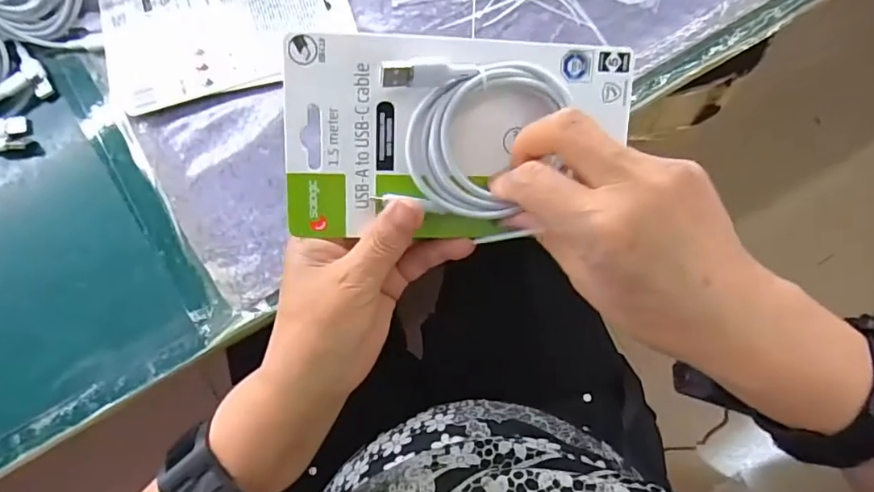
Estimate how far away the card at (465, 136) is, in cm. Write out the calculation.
Endpoints: (284, 130), (628, 138)
Physical size ≈ 17.4 cm
Size in pixels = sqrt((628 - 284)^2 + (138 - 130)^2) = 344 px
Focal length ≈ 550 px
Depth = focal length * physical size / size in pixels = 550 * 17.4 / 344 = 27.8 cm
